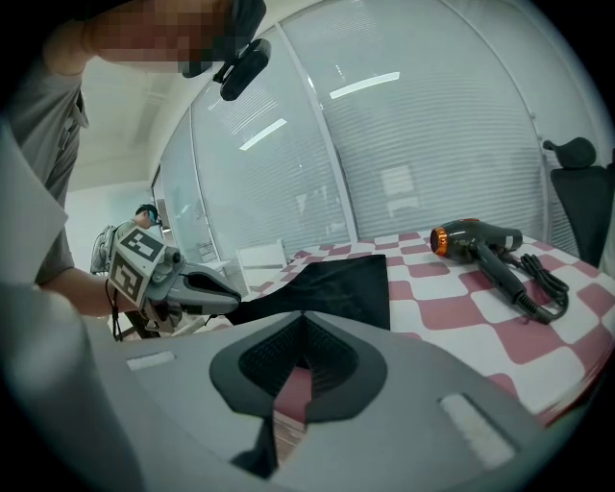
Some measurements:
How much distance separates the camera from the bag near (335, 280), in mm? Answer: 333 mm
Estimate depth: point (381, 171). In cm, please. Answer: 51.4 cm
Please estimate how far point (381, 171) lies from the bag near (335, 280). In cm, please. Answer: 48.1 cm
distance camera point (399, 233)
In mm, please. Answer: 548 mm
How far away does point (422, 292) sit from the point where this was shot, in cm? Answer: 19.4 cm
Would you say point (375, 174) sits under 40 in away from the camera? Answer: yes
